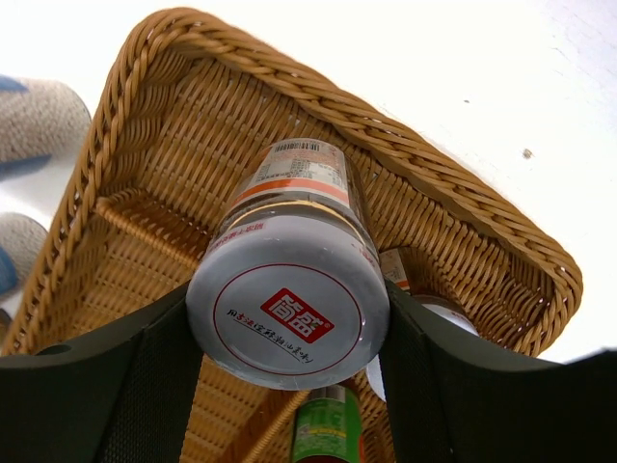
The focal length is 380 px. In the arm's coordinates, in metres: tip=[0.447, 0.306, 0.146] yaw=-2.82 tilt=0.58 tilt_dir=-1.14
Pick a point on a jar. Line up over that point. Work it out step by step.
Jar: pixel (287, 304)
Spot straight below the gripper: (292, 279)
Offset right in the picture ~ 0.003 m
Offset up in the picture ~ 0.009 m (measured in the arm's xy plane; from this camera angle, the point appears below the landing spot)
Picture right, in the arm's axes = (cos(yaw), sin(yaw)) = (cos(-2.82), sin(-2.82)) = (-0.949, -0.316)
Picture up, in the arm's axes = (-sin(yaw), cos(yaw)) = (0.316, -0.949)
Move = offset right * picture right + offset up * picture up = 0.003 * (-0.949, -0.316) + 0.009 * (0.316, -0.949) = (0.000, -0.009) m
Target = tip + move = (0.447, 0.306) + (0.000, -0.009) = (0.447, 0.297) m
Distance to move = sqrt(0.000**2 + (-0.009)**2) = 0.009 m
Lined up already (within 0.02 m)? 0.009 < 0.02, so yes
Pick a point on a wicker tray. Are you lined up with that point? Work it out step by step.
Wicker tray: pixel (198, 95)
Spot straight below the gripper: (292, 279)
Offset right in the picture ~ -0.074 m
Offset up in the picture ~ 0.073 m
Picture right, in the arm's axes = (cos(yaw), sin(yaw)) = (cos(-2.82), sin(-2.82)) = (-0.949, -0.316)
Picture up, in the arm's axes = (-sin(yaw), cos(yaw)) = (0.316, -0.949)
Move = offset right * picture right + offset up * picture up = -0.074 * (-0.949, -0.316) + 0.073 * (0.316, -0.949) = (0.093, -0.046) m
Target = tip + move = (0.447, 0.306) + (0.093, -0.046) = (0.540, 0.260) m
Distance to move = sqrt(0.093**2 + (-0.046)**2) = 0.104 m
Lined up (within 0.02 m)? 0.104 >= 0.02, so no
